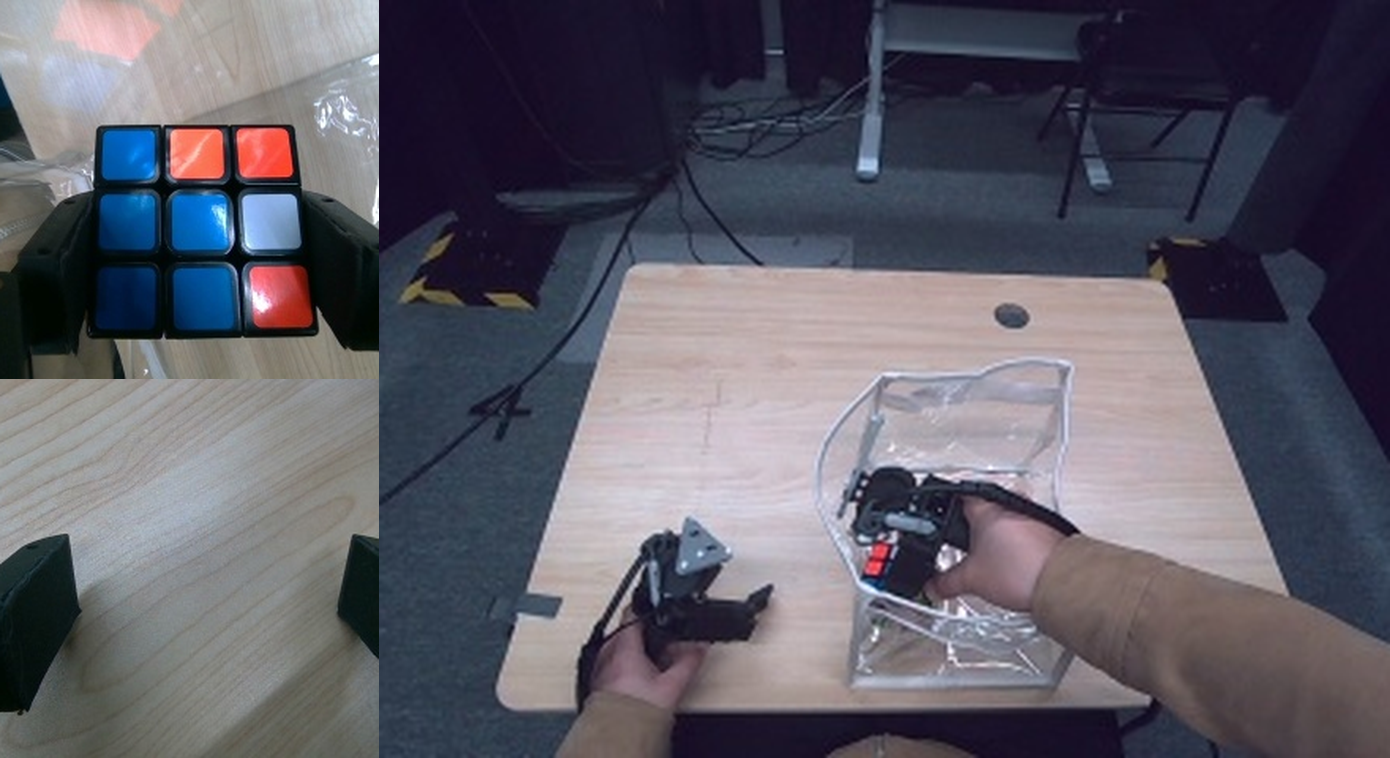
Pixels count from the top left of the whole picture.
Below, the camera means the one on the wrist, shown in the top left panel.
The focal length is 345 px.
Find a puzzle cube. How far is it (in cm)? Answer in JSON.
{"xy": [204, 229], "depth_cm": 8.9}
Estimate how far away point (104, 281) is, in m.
0.09
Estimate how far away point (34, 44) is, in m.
0.20
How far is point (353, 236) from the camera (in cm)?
7.1
